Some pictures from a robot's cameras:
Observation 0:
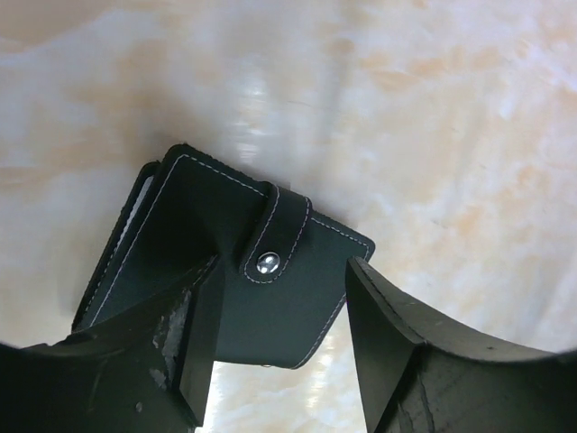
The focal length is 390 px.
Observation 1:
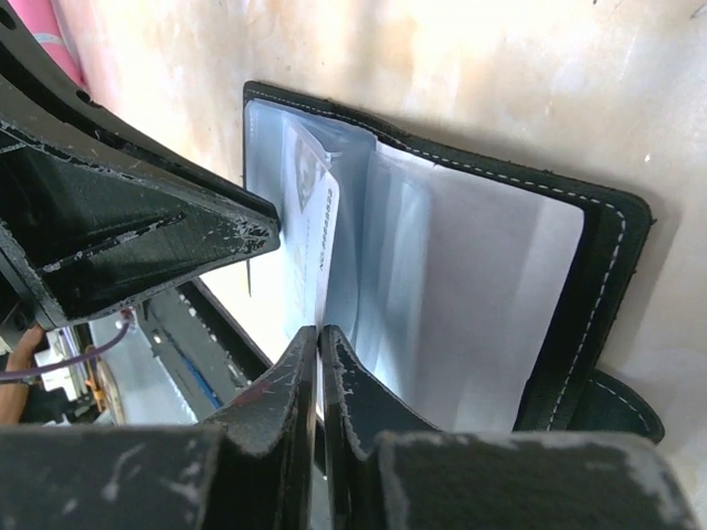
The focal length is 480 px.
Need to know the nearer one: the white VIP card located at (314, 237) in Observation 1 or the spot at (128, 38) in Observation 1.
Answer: the white VIP card located at (314, 237) in Observation 1
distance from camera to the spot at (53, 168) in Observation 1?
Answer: 14.0 cm
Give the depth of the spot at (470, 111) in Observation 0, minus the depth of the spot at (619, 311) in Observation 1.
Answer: 9.5 cm
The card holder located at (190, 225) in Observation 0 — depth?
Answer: 13.8 cm
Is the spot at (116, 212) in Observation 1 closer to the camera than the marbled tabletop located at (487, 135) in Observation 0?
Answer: yes
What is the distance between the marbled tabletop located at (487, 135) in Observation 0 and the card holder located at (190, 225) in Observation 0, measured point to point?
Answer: 16.6 cm
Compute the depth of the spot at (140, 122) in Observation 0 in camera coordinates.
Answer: 13.0 cm
